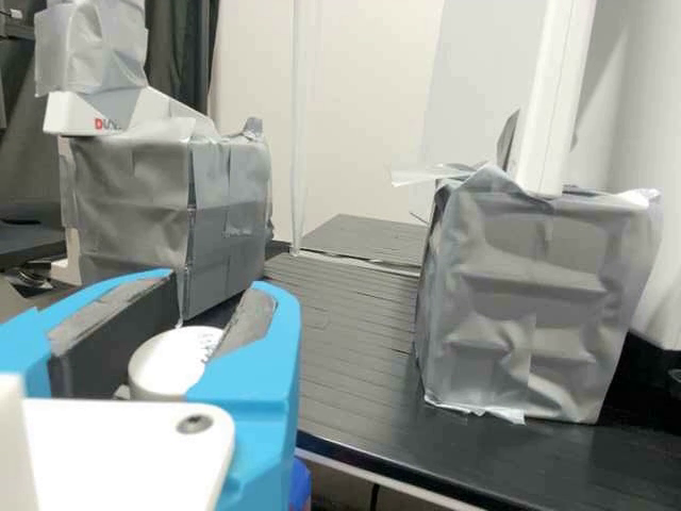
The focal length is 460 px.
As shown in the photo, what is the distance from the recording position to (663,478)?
0.674 ft

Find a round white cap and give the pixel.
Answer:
[168, 364]

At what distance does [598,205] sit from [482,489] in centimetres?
13.3

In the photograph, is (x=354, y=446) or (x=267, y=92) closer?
(x=354, y=446)

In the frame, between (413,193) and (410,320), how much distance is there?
233 millimetres

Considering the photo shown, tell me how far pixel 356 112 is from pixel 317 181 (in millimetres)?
201

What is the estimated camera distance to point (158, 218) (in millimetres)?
289

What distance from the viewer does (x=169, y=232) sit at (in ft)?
0.947

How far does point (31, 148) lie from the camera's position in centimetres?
103.9

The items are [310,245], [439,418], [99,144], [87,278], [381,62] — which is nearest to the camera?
[439,418]

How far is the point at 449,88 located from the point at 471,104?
0.062 m

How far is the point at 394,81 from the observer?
1097 mm

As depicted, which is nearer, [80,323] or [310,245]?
[80,323]

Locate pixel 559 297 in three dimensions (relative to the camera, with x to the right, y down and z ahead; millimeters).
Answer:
(104, 20, 226)

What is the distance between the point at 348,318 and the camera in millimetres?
340

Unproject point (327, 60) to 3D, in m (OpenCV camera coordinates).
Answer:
(-0.043, -0.476, 1.134)

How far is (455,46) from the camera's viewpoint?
1.513 ft

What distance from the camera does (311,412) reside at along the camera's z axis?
22.8 centimetres
